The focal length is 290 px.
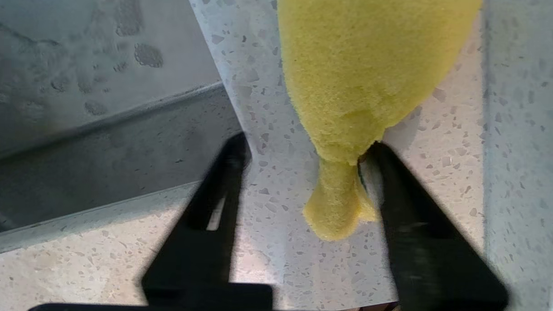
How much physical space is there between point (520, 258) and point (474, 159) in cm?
4.8

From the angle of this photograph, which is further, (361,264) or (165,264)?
(361,264)

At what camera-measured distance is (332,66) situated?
0.299ft

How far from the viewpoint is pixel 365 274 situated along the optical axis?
16.4 cm

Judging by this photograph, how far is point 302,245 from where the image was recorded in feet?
0.523

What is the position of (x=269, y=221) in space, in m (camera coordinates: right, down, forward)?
(-0.004, 0.035, 0.154)

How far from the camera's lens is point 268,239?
0.522ft

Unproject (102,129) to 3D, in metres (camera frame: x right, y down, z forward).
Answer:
(-0.208, -0.031, 0.351)

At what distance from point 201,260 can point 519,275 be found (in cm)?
14.7

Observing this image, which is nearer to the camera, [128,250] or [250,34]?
[250,34]

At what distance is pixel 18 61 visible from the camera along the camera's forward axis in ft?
1.067

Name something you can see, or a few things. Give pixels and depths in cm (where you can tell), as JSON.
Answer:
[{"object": "sponge", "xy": [361, 76]}, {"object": "speckled counter", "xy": [262, 249], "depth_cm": 16.2}]

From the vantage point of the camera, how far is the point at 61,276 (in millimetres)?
178

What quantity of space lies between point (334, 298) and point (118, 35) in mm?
319

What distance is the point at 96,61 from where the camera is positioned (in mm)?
322

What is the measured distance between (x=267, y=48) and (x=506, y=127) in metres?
0.099

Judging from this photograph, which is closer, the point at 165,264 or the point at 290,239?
the point at 165,264

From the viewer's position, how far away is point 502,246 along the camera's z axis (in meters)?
0.135
